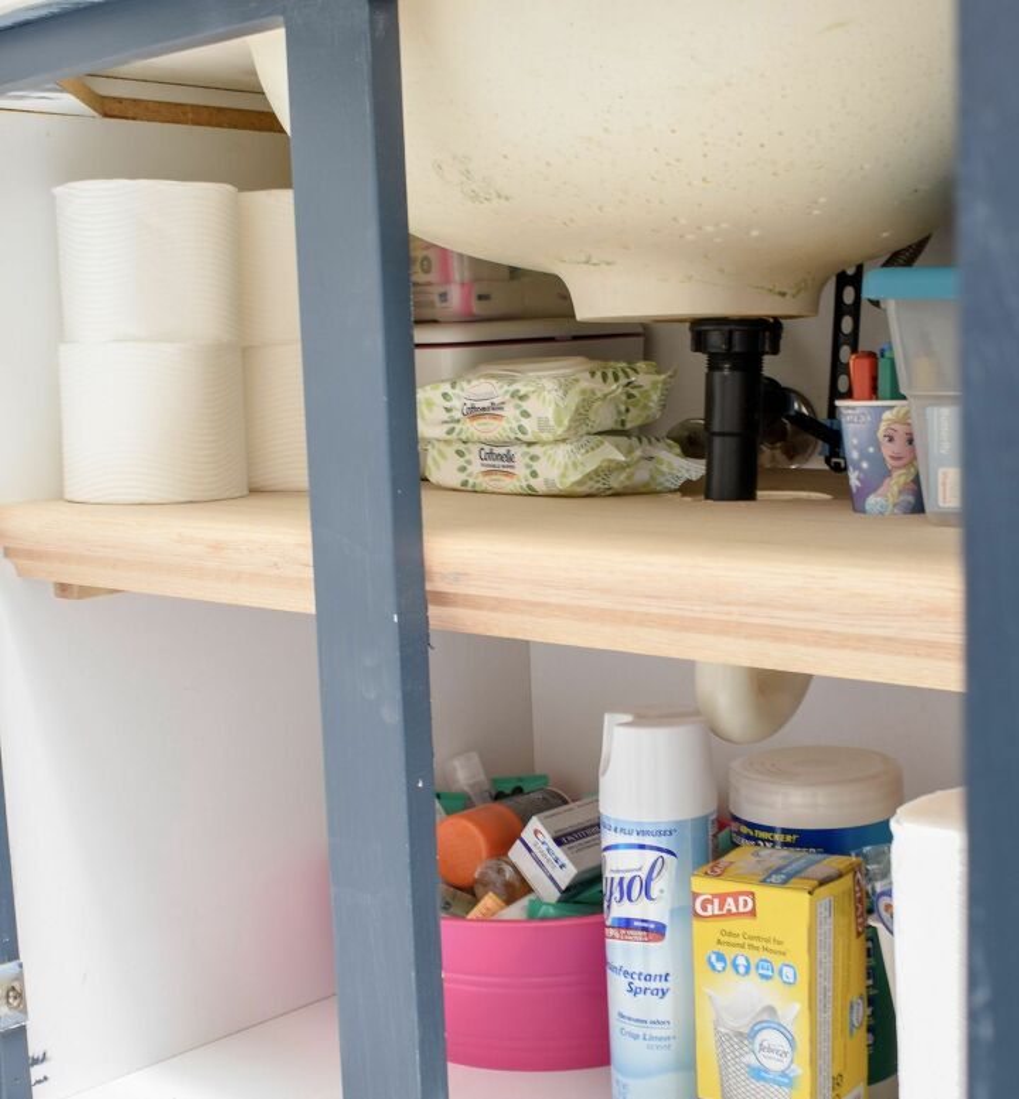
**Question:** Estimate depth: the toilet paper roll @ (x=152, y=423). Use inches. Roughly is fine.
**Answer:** 60

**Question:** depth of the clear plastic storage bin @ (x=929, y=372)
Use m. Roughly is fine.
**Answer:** 1.29

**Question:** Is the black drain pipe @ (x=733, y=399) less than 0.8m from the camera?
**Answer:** no

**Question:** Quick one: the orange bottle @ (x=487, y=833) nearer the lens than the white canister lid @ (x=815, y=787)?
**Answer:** no

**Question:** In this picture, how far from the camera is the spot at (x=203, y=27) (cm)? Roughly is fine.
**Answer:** 130

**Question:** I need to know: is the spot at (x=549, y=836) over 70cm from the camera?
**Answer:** yes

